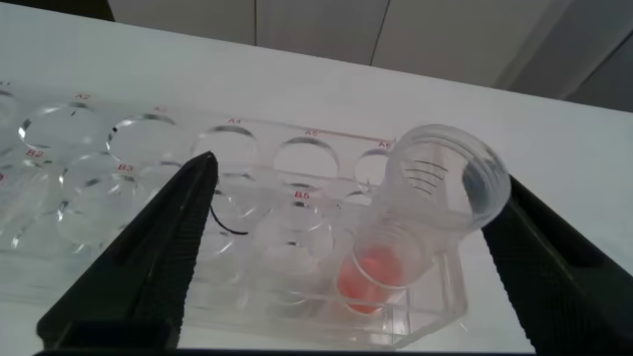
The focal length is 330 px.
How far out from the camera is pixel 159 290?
73 millimetres

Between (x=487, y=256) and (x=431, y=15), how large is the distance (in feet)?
2.68

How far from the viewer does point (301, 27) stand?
1.01m

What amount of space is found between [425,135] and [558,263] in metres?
0.04

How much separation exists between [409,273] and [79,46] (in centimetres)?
32.0

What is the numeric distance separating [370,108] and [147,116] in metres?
0.18

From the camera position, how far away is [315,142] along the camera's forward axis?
156 millimetres

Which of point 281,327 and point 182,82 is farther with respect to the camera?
point 182,82

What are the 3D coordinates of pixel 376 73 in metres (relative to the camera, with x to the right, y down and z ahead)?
(0.057, -0.098, 0.305)

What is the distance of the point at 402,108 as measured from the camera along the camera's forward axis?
279 mm

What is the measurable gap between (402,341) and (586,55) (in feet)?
3.42

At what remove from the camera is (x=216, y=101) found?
25.4 cm

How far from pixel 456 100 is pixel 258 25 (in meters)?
0.89

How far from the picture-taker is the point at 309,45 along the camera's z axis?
1.06 meters

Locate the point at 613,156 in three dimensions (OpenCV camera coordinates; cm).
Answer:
(25.4, -1.8, 27.9)

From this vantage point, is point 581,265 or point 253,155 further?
point 253,155

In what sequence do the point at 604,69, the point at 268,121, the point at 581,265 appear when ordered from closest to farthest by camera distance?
the point at 581,265, the point at 268,121, the point at 604,69

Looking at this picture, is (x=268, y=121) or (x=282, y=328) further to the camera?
(x=268, y=121)

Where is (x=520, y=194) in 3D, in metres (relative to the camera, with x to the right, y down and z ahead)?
(0.060, 0.005, 0.095)

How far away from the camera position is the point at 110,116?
0.484ft

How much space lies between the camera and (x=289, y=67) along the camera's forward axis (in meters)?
0.29

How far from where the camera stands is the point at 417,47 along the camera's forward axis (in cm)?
92.2

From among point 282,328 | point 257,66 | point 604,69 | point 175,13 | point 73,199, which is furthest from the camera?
point 604,69
